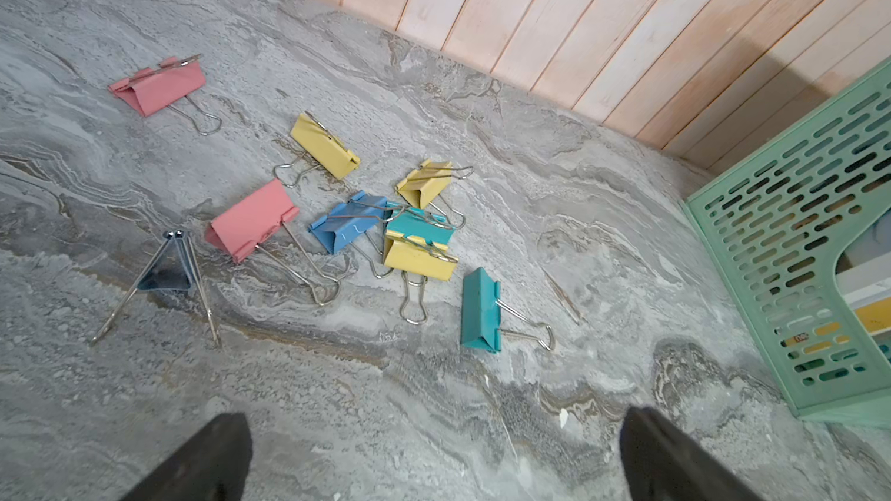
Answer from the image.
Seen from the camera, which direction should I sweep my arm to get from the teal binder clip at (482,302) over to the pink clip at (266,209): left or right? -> left
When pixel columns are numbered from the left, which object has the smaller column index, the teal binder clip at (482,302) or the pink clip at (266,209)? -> the pink clip
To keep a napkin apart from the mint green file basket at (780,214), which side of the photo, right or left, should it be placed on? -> left
